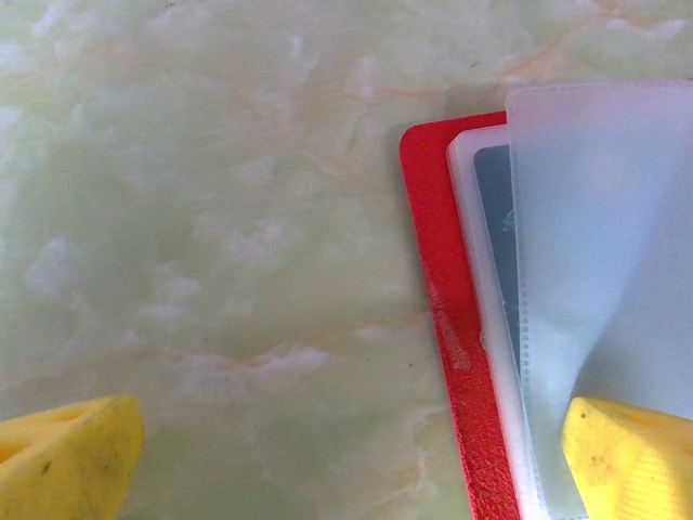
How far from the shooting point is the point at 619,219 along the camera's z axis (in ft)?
0.327

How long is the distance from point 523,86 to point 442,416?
8.8 centimetres

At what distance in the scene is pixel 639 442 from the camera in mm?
68

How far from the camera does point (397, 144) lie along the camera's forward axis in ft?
0.363

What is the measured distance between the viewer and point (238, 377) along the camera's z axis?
102 mm

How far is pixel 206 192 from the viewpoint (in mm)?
108

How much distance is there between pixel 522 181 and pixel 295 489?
91 mm

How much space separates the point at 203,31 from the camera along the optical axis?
0.372 feet

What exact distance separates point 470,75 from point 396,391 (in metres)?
0.085

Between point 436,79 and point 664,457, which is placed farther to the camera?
point 436,79

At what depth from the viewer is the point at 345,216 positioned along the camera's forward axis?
4.23 inches

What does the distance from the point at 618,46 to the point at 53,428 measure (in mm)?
160

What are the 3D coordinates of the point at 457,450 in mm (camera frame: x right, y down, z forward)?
(26, 45, 100)

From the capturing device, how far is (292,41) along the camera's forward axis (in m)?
0.114

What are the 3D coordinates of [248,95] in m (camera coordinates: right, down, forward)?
(-0.026, -0.043, 0.111)

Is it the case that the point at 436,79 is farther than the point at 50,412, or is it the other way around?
the point at 436,79

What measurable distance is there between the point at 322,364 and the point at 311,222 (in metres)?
0.035

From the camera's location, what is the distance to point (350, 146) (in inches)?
4.33

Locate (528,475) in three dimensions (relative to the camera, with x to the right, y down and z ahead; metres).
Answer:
(0.043, 0.050, 0.099)

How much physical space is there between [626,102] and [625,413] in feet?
0.254
